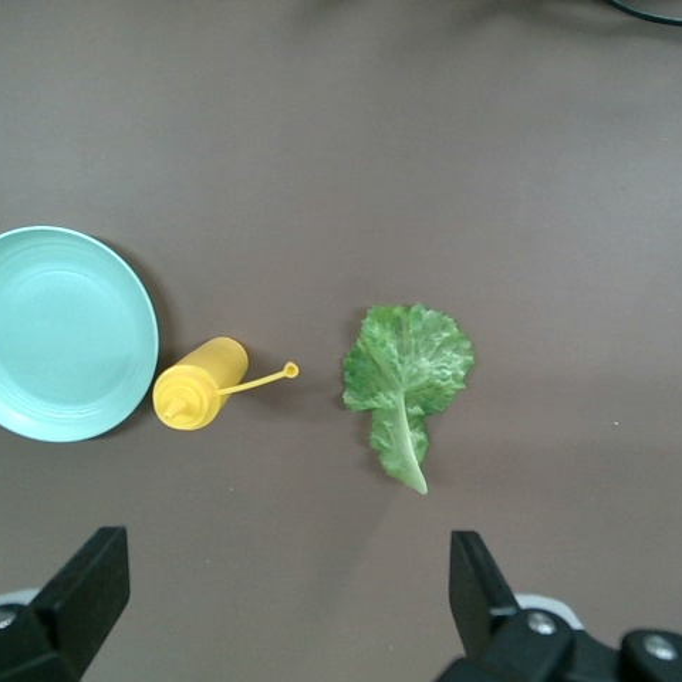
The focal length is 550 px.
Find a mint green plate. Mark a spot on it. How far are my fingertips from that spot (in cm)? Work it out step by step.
Where the fingertips would meet: at (294, 543), depth ≈ 16.4 cm
Mint green plate: at (50, 336), depth ≈ 51.8 cm
Forward = object depth - fingertip depth = 51.8 - 16.4 = 35.4 cm
Right of the fingertips ≈ -25.4 cm
Down from the fingertips ≈ -6.7 cm
Distance = sqrt(forward^2 + right^2 + down^2) = sqrt(35.4^2 + (-25.4)^2 + (-6.7)^2) = 44.1 cm
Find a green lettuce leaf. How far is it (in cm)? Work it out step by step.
Position in the image: (407, 382)
Edges: (375, 452), (428, 308)
Size in the image = sqrt((428 - 375)^2 + (452 - 308)^2) = 153 px
True size ≈ 14.4 cm
Distance from the camera = focal length * true size / size in the image = 550 * 14.4 / 153 = 51.8 cm
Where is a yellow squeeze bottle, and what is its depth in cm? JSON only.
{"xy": [199, 391], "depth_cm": 38.0}
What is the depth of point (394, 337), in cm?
50.7
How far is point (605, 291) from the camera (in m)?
0.511
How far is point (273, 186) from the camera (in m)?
0.500
